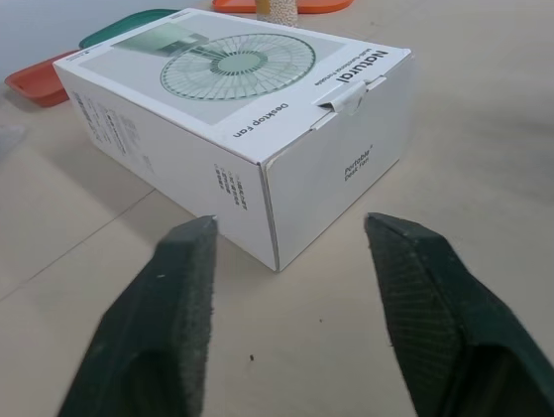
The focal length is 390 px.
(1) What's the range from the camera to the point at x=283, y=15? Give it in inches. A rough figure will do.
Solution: Estimated at 21 inches.
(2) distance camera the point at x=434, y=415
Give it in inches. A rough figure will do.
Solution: It's about 3 inches away.
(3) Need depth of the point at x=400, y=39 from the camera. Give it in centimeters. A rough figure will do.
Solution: It's about 51 centimeters away.
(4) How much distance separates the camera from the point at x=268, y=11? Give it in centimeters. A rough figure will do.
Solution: It's 53 centimeters away.
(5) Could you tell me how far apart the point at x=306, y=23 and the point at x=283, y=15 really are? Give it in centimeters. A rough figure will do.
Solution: My estimate is 7 centimeters.
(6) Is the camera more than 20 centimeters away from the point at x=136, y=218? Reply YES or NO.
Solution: YES
